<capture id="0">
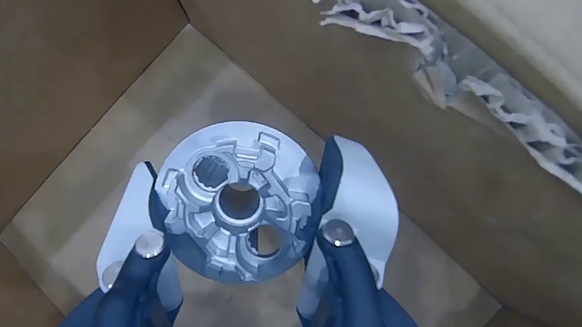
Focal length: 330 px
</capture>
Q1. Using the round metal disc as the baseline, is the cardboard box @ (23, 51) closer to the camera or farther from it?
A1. farther

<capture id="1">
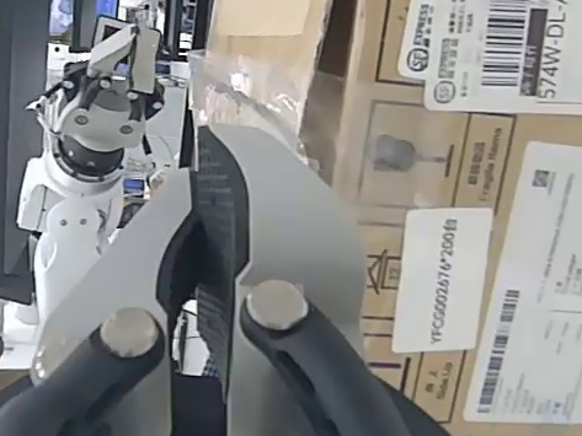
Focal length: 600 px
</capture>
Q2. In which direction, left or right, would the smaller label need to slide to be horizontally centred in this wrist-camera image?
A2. left

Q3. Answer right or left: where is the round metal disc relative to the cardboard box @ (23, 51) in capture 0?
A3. right

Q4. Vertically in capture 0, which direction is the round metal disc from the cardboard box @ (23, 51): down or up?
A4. down

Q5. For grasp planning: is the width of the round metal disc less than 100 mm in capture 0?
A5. yes

